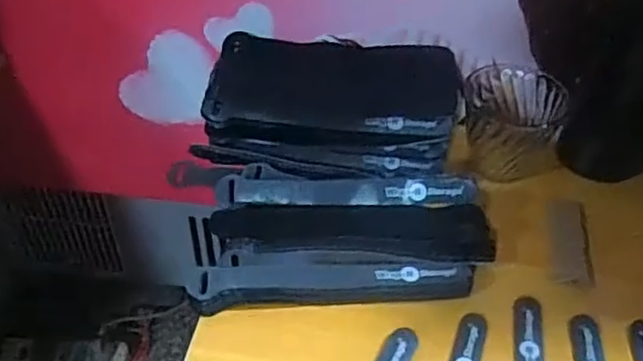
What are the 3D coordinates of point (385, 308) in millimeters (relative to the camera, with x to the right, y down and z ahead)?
(46, 92, 453)

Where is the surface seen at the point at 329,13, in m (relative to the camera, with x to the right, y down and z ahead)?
(0.008, -0.161, 0.610)

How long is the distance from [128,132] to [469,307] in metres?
0.50

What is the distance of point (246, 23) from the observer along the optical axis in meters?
0.62

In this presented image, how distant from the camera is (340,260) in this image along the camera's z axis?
18.43 inches

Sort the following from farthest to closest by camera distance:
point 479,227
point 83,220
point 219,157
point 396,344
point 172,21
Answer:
point 83,220, point 172,21, point 219,157, point 479,227, point 396,344

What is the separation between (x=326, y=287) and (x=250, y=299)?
0.06m

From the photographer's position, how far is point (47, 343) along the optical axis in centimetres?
97.0

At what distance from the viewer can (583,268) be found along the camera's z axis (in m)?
0.49

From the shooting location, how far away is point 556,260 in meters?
0.49

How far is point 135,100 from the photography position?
2.288ft

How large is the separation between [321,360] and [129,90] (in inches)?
15.97

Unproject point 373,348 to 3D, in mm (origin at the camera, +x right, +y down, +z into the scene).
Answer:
(35, 113, 427)

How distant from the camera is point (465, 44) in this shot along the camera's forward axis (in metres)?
0.60

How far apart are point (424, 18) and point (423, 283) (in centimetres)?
26.5

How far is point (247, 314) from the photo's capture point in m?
0.45

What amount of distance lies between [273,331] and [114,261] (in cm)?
63.8

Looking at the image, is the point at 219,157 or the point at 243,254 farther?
the point at 219,157

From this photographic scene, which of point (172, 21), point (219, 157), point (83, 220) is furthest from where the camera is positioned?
point (83, 220)

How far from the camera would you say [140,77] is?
0.69 meters

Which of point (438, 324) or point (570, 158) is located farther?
point (570, 158)

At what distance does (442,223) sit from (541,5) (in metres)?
0.24

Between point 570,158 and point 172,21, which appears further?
point 172,21
